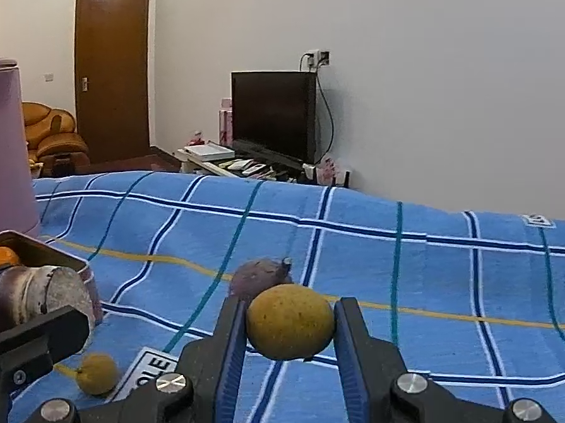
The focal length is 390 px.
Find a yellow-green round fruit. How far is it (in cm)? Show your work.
Pixel: (290, 322)
Endpoints: (287, 283), (293, 359)
Apparent size = √((293 - 287)² + (359 - 283)²) = 76 px
Real size ≈ 2.3 cm
Distance = focal length · real size / apparent size = 390 · 2.3 / 76 = 11.8 cm
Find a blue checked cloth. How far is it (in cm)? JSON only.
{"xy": [490, 302], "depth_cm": 30.2}
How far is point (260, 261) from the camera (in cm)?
29.1
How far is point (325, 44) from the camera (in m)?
1.790
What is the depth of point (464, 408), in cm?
7.0
